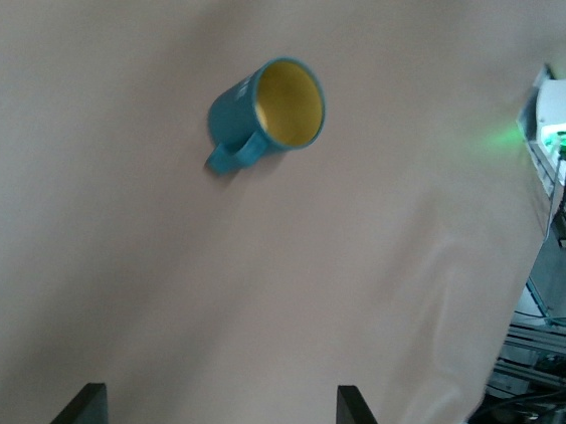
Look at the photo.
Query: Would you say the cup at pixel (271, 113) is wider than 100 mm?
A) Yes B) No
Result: B) No
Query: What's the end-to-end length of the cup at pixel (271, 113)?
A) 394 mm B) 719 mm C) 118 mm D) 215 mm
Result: C) 118 mm
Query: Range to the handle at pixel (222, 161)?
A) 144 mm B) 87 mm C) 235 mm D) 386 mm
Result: D) 386 mm
